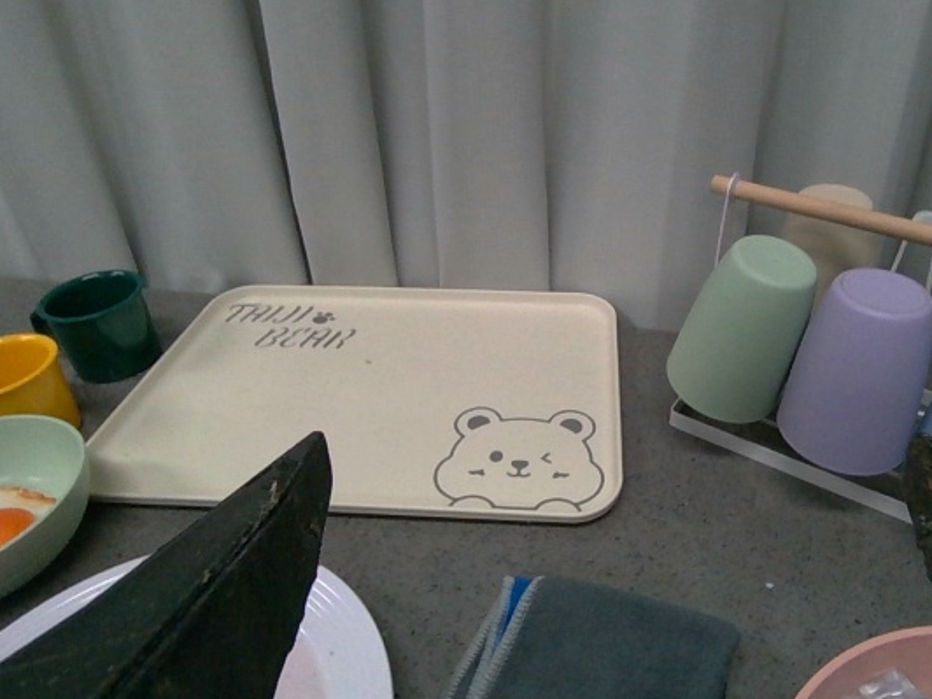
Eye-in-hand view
1. What is the forward (approach-axis) distance from the jaw tips to the cup rack at (x=896, y=228), in m? Roughly is fine. Return JSON.
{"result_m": 0.34}
2. I need to line up with the cup rack at (x=896, y=228). How far sideways, in m? Roughly is fine. Return JSON. Use signs: + is right.
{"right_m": 0.22}
